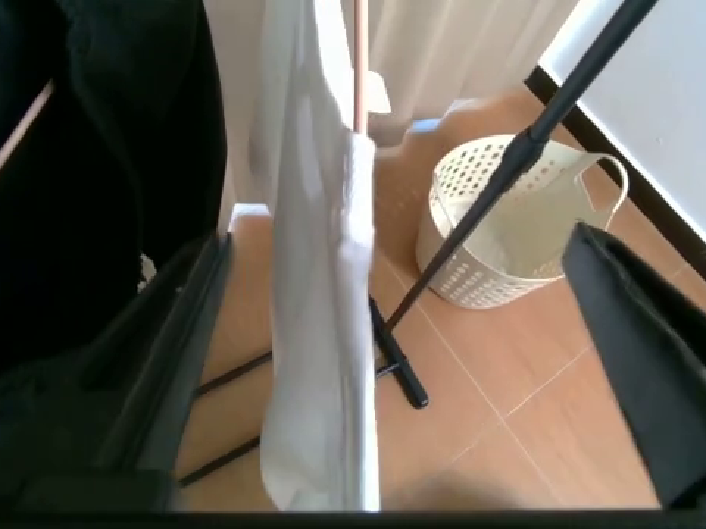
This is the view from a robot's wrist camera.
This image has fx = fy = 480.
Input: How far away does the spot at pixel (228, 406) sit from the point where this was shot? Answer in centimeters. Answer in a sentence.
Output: It's 117.1 centimeters away.
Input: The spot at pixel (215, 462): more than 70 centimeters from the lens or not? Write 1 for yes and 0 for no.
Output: 1
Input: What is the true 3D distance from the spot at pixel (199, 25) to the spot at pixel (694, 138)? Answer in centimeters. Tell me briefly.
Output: Just about 160.8 centimeters.
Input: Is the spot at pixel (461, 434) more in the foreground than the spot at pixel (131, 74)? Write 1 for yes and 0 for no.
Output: 0
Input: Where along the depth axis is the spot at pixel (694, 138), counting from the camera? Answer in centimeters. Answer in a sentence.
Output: That's 141.8 centimeters.
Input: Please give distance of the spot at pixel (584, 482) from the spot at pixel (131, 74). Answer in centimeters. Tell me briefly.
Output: Somewhere around 130.8 centimeters.
